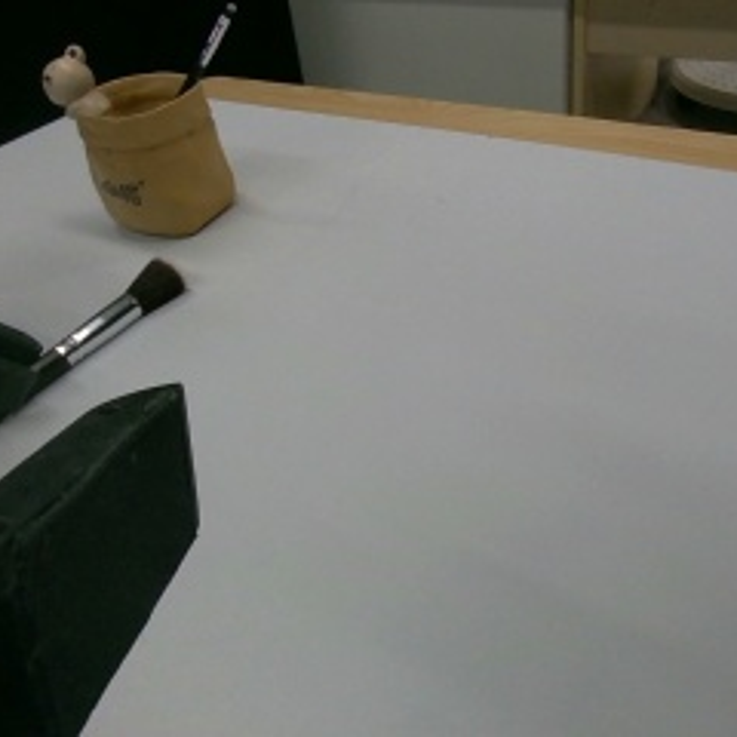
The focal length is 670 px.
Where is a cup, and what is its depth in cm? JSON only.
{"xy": [158, 167], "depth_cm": 38.0}
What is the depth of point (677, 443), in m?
0.248
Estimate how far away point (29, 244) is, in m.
0.430
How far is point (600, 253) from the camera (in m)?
0.346
